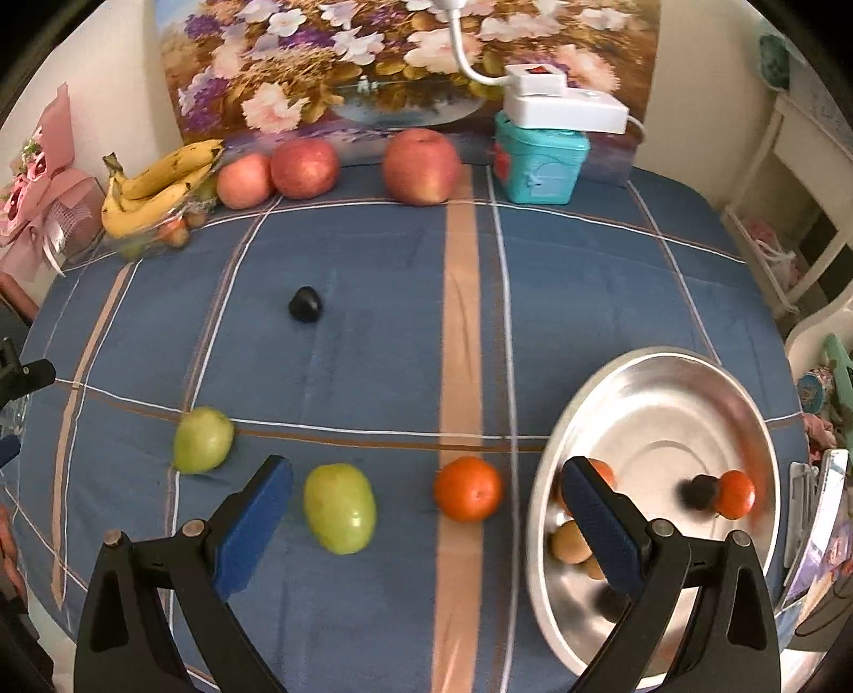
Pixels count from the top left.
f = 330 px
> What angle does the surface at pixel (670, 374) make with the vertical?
33 deg
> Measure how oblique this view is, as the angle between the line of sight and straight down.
28 deg
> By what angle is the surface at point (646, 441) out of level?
5 deg
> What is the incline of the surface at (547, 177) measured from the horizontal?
90 deg
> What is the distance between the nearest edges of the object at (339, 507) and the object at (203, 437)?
6.8 cm
